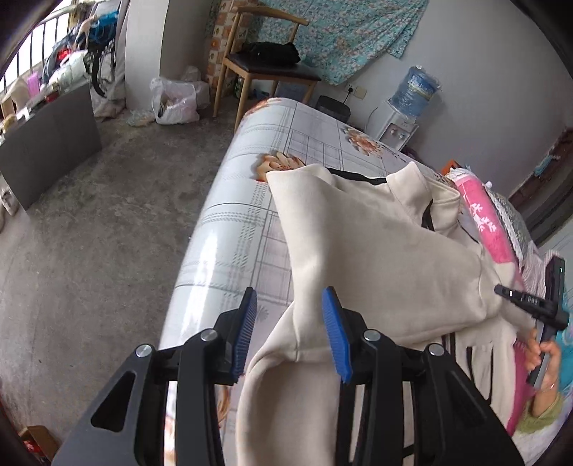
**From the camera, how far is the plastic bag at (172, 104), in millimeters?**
901

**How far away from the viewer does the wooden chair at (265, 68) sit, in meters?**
0.724

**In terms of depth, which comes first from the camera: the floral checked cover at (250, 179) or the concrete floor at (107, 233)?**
floral checked cover

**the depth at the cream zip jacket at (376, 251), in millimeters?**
243

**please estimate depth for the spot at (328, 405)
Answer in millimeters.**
142

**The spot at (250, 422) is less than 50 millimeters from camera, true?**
Nope.

